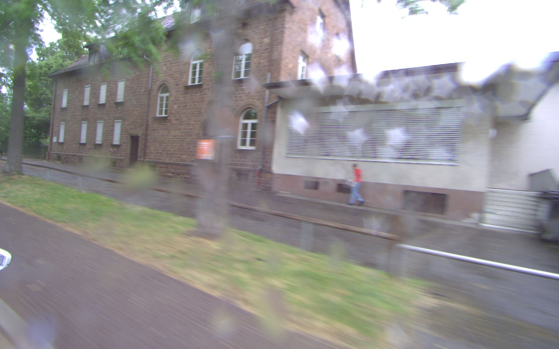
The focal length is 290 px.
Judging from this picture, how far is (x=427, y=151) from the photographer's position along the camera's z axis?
1118cm

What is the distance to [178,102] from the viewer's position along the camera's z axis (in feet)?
62.6

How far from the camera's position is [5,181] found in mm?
9047

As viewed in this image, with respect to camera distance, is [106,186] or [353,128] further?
[353,128]

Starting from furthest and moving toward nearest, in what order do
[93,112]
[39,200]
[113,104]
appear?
[93,112]
[113,104]
[39,200]

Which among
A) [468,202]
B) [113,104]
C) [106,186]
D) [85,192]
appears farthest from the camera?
[113,104]

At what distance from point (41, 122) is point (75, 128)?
9734 mm

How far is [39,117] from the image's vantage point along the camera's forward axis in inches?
1255

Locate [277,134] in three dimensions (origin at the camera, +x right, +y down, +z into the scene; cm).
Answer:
(-18, -238, 1481)

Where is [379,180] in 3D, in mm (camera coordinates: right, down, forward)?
(4164, -80, 12070)

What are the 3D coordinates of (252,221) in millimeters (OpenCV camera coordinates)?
(-736, 963, 7413)

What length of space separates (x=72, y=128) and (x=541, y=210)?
3315 centimetres

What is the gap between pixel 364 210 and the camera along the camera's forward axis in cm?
1094

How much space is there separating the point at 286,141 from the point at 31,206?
10.4 m

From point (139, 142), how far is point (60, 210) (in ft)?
53.5

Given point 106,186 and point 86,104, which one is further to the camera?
point 86,104

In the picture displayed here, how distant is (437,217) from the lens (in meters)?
10.9

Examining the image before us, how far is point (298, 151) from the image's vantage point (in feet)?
46.4

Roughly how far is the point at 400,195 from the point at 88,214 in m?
10.5

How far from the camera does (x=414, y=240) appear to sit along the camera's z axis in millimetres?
7012

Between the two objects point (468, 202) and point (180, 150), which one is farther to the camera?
point (180, 150)

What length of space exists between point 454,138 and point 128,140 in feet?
69.8

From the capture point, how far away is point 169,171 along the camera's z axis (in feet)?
62.5
